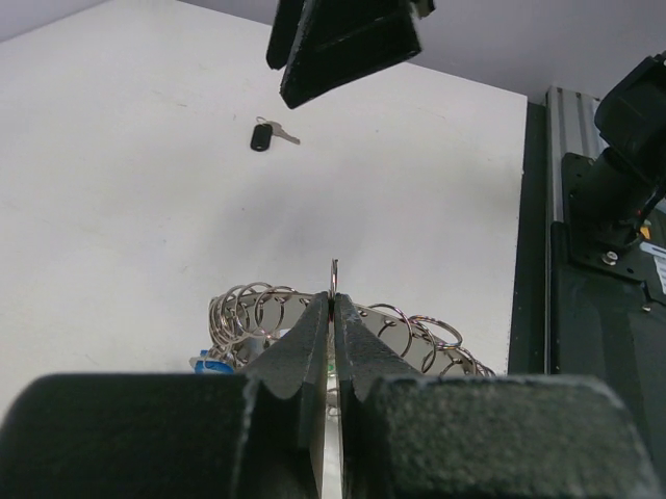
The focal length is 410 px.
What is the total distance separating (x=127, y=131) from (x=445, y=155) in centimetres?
36.5

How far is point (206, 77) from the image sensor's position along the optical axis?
54.5 centimetres

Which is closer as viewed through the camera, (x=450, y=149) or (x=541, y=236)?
(x=541, y=236)

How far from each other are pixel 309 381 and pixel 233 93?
1.722ft

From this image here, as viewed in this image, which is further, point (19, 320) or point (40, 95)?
point (40, 95)

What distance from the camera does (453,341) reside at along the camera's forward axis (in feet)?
1.059

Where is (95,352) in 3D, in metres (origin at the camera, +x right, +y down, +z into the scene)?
(-0.166, 0.067, 0.280)

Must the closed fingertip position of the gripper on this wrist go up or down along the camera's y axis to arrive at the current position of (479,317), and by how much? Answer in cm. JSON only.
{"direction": "down", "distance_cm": 3.4}

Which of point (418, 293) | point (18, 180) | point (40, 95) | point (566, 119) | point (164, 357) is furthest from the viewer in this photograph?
point (566, 119)

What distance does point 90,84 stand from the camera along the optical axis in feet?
1.643

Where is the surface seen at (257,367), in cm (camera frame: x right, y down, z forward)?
(-1.6, 2.2, 8.1)

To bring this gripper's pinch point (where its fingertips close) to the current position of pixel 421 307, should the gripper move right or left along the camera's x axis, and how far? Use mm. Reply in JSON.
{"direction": "right", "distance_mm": 74}

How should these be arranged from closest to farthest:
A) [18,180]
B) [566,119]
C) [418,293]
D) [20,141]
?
[418,293]
[18,180]
[20,141]
[566,119]

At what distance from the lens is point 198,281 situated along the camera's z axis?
32.9 cm

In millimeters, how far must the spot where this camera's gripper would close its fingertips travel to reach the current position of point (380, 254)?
228

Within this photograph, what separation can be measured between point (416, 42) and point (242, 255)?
0.215 metres

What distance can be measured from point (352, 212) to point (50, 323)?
265 mm

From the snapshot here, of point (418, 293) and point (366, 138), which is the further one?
point (366, 138)

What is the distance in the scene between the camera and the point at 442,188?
0.446 metres

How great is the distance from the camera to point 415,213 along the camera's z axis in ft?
1.358

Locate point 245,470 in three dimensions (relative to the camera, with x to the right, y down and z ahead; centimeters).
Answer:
(-0.9, 2.0, 3.8)

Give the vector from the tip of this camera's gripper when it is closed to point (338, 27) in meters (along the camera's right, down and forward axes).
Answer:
(0.003, -0.139, 0.066)

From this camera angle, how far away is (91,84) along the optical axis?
0.501 metres

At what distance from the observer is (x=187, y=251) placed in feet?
1.142

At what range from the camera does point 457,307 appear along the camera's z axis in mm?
344

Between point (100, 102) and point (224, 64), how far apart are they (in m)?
0.177

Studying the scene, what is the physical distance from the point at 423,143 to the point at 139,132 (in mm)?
327
